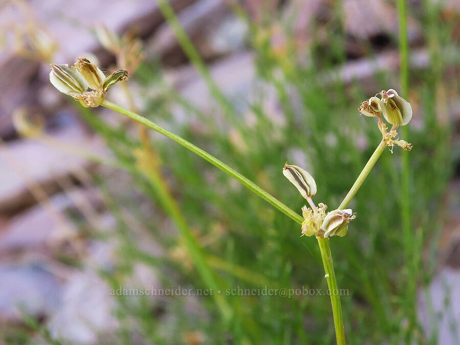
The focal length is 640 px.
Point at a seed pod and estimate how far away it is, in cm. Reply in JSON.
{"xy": [67, 79], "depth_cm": 13.1}
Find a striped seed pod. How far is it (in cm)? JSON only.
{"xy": [337, 222], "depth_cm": 12.2}
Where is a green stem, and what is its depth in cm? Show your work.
Pixel: (210, 159)
Opposite edges: (106, 99), (302, 217)
Apparent size = sqrt((302 - 106)^2 + (217 - 99)^2) = 229 px
Physical size: about 4.3 cm
Depth = focal length * physical size / apparent size = 640 * 4.3 / 229 = 12.0 cm
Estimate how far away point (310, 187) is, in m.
0.130
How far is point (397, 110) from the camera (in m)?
0.128
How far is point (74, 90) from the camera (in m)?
0.131
